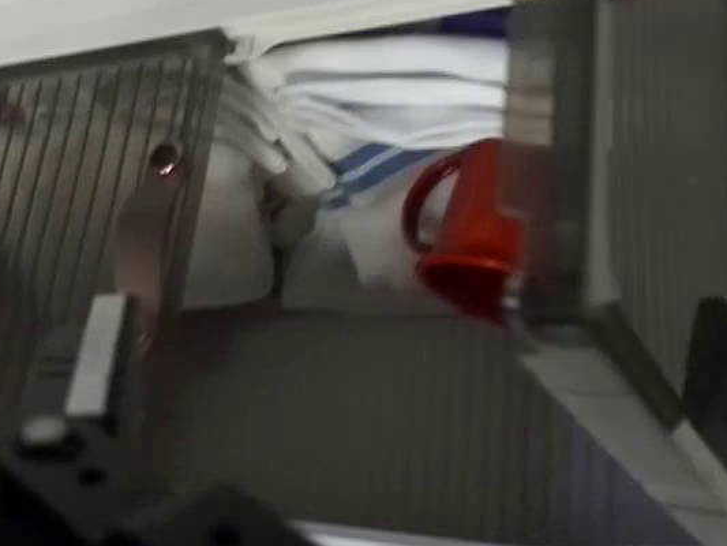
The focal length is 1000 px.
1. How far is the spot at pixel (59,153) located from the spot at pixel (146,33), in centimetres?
6.8 cm
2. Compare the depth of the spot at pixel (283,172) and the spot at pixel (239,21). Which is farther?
The spot at pixel (283,172)
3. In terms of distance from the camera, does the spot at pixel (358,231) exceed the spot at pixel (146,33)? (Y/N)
Y
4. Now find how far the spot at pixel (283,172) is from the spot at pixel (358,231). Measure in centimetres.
5.4 cm
